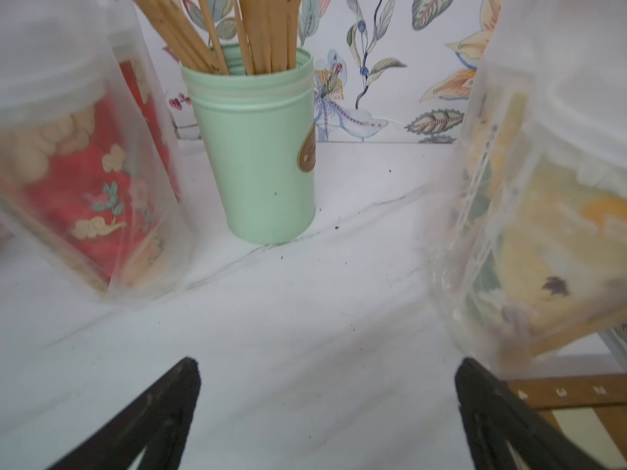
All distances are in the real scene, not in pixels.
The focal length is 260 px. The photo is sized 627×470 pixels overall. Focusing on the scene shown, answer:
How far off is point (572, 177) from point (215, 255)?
0.281m

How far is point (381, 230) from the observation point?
29.8 cm

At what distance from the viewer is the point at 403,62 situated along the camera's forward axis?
394 millimetres

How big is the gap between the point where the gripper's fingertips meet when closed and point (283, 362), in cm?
12.2

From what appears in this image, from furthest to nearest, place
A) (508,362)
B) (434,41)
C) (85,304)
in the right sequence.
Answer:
(434,41)
(85,304)
(508,362)

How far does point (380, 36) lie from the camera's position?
37.5 cm

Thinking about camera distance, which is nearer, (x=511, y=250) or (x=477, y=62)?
(x=511, y=250)

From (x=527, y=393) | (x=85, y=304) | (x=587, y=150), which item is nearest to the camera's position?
(x=587, y=150)

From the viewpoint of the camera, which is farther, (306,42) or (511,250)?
(306,42)

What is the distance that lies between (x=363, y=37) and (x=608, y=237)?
1.255 ft

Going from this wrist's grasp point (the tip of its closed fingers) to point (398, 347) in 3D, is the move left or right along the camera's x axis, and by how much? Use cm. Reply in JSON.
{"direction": "right", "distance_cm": 6.4}

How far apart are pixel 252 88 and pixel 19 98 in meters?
0.114

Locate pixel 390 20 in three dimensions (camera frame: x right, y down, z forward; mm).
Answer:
(111, -287, 362)

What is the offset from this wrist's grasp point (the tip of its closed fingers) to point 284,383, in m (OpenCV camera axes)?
(-0.026, 0.054, 0.101)

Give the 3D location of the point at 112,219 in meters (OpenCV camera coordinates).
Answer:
(-0.144, -0.011, 0.196)

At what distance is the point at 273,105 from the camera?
0.608 feet

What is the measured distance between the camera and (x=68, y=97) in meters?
0.142

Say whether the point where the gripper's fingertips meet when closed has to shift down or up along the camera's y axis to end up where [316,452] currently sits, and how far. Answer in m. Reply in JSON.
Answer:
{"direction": "down", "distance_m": 0.081}

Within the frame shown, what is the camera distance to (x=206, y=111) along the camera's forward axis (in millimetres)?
193

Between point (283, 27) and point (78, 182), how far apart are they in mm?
155

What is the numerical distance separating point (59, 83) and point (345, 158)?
1.060 ft

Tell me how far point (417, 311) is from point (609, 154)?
16.2 centimetres

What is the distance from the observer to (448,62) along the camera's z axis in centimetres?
38.9

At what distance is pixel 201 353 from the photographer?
214mm

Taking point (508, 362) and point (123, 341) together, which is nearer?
point (508, 362)

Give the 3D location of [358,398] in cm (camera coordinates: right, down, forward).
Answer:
(3.3, 10.8, 19.0)

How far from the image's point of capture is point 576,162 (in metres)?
0.118
